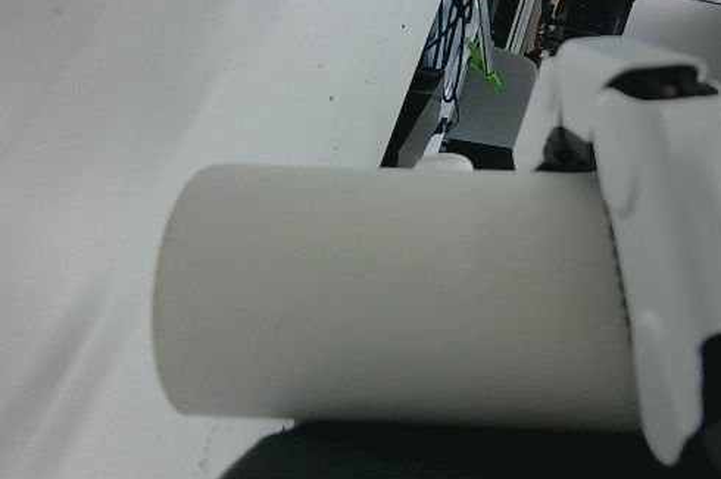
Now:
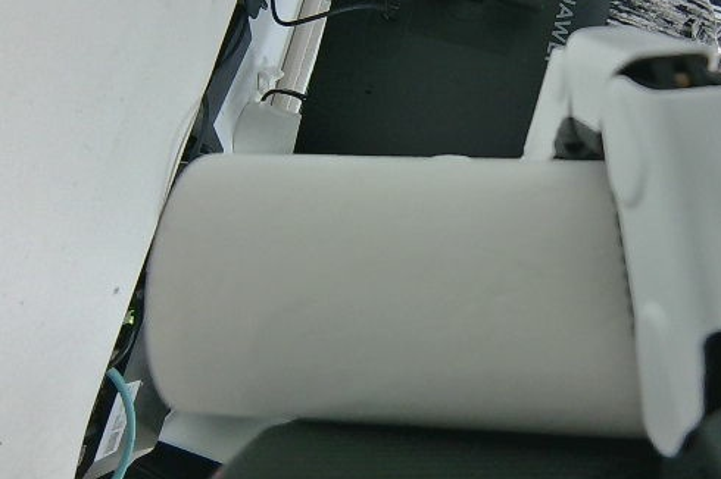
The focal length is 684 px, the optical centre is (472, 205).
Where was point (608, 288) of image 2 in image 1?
moved
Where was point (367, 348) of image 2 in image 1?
moved
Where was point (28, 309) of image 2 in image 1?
out of view
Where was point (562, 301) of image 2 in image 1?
moved
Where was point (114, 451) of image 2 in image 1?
out of view
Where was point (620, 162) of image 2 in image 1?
moved
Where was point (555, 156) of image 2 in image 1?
moved
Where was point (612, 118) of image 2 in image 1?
moved
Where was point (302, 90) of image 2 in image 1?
hidden
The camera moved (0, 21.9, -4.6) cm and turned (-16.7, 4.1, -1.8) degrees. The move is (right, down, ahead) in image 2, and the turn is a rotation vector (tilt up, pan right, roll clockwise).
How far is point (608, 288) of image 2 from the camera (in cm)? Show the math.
Same point in image 1: it moved, so can't triangulate
Estimated depth ≈ 10.6 cm
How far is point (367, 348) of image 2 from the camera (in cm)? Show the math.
Same point in image 1: it moved, so can't triangulate
Estimated depth ≈ 10.7 cm
